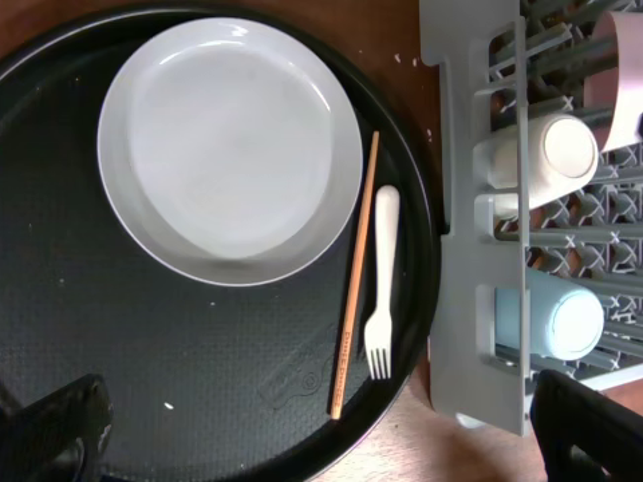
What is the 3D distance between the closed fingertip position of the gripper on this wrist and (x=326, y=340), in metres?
0.265

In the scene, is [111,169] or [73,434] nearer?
[73,434]

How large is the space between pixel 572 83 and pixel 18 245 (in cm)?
46.4

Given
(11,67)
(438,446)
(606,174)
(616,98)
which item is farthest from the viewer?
(606,174)

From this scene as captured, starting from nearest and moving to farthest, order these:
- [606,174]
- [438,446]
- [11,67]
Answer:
[11,67], [438,446], [606,174]

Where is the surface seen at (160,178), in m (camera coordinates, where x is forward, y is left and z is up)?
(0.303, 0.112, 0.043)

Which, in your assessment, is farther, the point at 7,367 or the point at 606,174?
the point at 606,174

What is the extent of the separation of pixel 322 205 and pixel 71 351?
0.667 feet

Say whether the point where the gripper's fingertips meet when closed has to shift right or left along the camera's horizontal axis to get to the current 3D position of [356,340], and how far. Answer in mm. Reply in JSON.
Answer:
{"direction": "right", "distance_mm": 30}

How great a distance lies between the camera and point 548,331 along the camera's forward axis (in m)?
0.314

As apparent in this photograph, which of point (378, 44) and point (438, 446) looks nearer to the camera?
point (378, 44)

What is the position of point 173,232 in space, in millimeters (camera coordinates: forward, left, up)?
(307, 104, 6)

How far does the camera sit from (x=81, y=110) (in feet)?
0.934

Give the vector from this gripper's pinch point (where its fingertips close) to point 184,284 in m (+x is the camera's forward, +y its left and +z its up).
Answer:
(0.218, 0.099, 0.003)

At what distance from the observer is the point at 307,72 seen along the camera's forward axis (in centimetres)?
33.2

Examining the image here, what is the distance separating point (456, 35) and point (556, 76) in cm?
13.6

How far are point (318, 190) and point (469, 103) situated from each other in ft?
0.447

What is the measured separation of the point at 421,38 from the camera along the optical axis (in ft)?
1.250

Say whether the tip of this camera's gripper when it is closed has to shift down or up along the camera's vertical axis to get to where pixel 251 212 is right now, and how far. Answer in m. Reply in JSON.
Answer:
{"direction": "up", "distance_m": 0.056}

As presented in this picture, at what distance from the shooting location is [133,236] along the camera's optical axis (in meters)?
0.281

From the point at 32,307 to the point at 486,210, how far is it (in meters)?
0.326

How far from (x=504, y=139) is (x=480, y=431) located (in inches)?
11.34

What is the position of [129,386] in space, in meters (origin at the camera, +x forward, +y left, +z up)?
(0.302, 0.134, -0.101)

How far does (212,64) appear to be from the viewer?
0.312 metres

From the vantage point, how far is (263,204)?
331 millimetres

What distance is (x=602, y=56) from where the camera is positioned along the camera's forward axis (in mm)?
347

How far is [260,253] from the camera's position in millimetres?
331
